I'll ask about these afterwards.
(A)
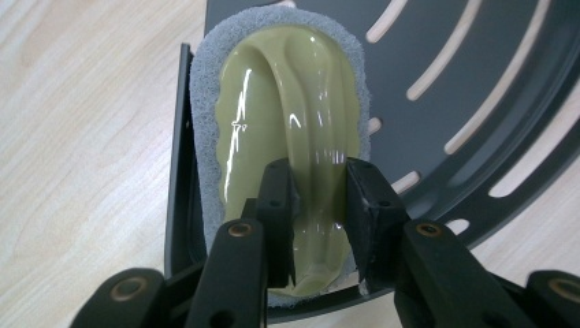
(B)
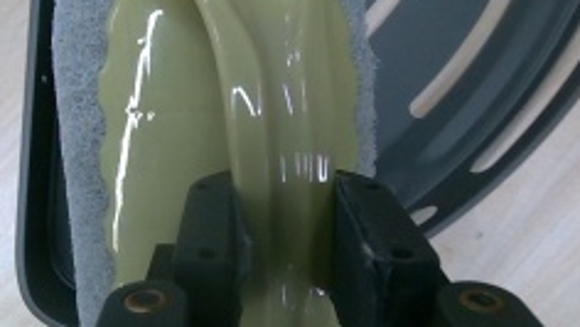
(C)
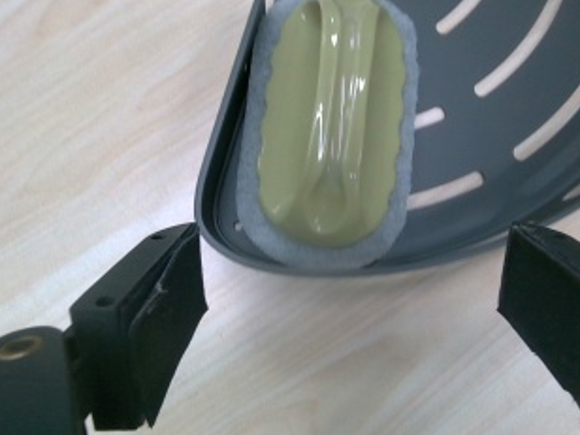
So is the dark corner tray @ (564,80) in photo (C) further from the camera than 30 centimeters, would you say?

no

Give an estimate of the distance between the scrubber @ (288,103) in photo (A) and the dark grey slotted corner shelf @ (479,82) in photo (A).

14.2 centimeters

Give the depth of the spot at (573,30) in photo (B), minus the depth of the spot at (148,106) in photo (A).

7.2 centimeters

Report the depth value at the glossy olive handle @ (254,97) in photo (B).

9.4 centimeters

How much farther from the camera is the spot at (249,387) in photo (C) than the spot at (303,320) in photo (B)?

9.5 centimeters

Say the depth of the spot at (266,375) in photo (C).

20.1 centimeters

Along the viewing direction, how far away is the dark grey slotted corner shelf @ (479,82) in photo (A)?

17.5 centimeters

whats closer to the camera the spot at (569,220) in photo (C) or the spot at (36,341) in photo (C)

the spot at (36,341) in photo (C)

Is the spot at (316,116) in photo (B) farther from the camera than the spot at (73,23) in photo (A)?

no

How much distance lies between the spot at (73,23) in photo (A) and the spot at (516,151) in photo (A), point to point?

25.9 centimeters

